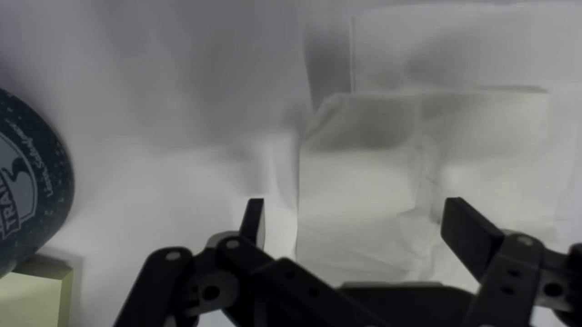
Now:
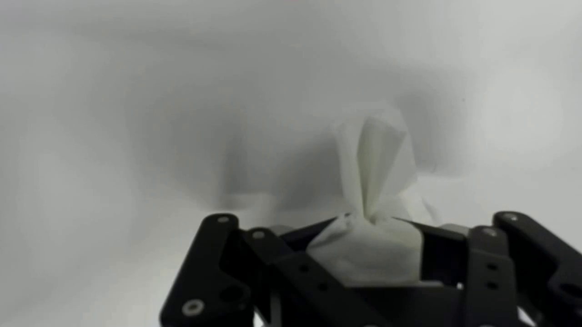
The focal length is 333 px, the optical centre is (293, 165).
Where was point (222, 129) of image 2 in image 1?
out of view
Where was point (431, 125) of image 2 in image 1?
out of view
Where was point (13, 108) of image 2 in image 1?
out of view
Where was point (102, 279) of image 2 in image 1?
[164, 130]
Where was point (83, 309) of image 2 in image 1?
[158, 163]
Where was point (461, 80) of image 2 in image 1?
out of view
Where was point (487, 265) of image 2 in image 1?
on the gripper
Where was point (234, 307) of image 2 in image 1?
on the gripper
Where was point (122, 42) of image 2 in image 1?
out of view
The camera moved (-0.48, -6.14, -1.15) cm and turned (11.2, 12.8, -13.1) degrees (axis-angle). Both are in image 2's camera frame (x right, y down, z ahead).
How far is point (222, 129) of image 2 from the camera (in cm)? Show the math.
In image 1: out of view, so can't triangulate
Depth ~ 16.2 cm
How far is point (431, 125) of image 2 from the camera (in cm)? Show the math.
In image 1: out of view, so can't triangulate
Depth ~ 17.9 cm
